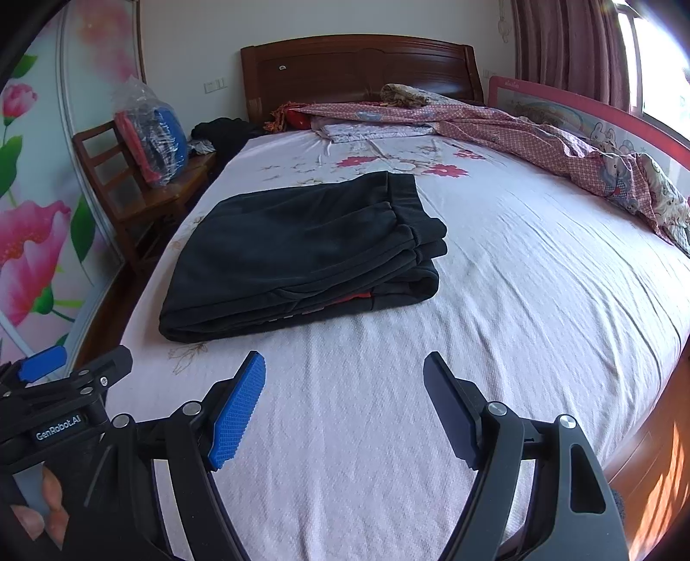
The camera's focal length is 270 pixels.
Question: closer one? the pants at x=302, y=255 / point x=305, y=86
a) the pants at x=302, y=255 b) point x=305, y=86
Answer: a)

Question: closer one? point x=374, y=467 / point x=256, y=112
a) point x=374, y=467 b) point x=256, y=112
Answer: a)

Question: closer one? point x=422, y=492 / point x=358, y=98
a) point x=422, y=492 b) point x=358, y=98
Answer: a)

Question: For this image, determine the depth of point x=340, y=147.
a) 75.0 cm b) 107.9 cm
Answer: a)

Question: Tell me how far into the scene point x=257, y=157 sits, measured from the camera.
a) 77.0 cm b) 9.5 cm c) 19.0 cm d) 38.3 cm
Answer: a)

